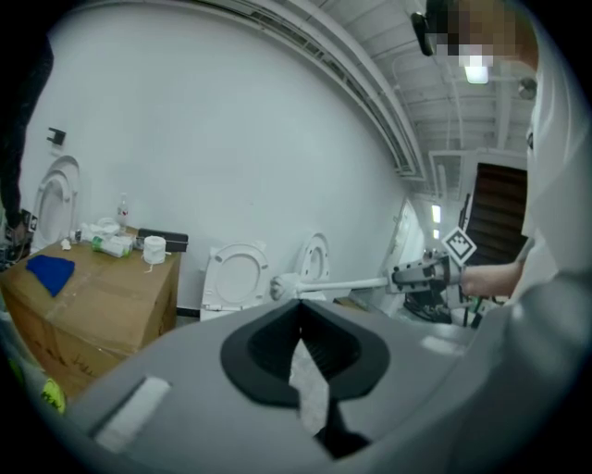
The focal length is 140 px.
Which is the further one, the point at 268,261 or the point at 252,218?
the point at 268,261

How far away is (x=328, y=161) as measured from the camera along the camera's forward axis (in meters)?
1.325

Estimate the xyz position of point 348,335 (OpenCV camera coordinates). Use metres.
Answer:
(0.027, 0.054, 0.061)

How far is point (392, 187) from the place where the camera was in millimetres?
2255

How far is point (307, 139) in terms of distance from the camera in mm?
1142

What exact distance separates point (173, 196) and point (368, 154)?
2.214 metres

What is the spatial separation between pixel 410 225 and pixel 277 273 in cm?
397.5

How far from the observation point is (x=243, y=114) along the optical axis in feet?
2.681

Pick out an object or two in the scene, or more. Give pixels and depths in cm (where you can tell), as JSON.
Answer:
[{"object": "toilet", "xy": [237, 278], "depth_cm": 75.7}, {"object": "brush", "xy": [332, 285]}]

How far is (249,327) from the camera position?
67 millimetres

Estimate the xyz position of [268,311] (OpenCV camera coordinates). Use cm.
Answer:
(-2.0, 5.4, 8.8)

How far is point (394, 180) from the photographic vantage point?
7.391 ft

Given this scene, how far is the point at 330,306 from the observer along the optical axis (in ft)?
0.310

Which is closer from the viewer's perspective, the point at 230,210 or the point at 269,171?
the point at 230,210

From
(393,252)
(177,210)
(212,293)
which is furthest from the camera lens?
(393,252)

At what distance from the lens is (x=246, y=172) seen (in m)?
0.945

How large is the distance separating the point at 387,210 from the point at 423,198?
5.461 ft

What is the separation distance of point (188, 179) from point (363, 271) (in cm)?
259.8
